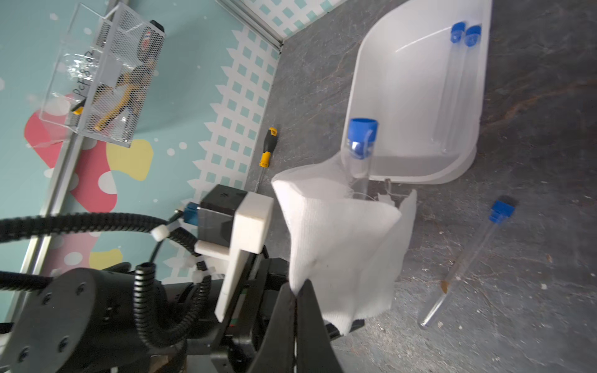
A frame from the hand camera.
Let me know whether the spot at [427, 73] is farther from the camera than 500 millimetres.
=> No
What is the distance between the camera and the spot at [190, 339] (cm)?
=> Depth: 16.3 centimetres.
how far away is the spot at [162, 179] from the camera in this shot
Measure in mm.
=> 613 millimetres, roughly.
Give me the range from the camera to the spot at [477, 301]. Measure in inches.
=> It's roughly 8.8 inches from the lens.
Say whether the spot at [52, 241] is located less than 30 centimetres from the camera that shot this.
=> No
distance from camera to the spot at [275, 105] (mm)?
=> It's 660 millimetres away.
